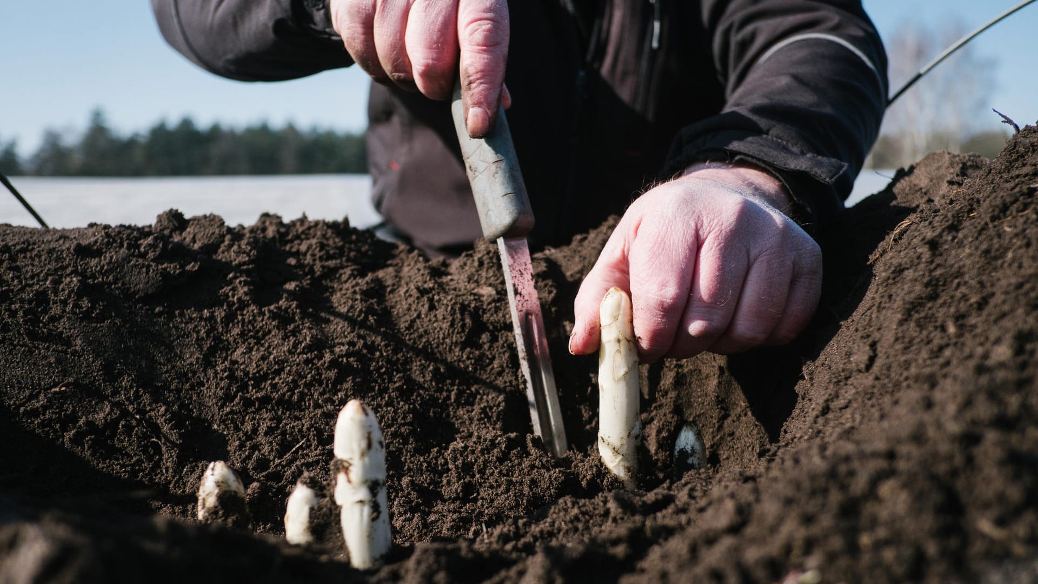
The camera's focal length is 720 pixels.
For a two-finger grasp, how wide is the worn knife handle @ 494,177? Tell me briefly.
Just about 0.022 metres.
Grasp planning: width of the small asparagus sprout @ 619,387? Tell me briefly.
My estimate is 0.016 metres.
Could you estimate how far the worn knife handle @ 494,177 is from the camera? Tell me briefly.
Somewhere near 0.322 metres.
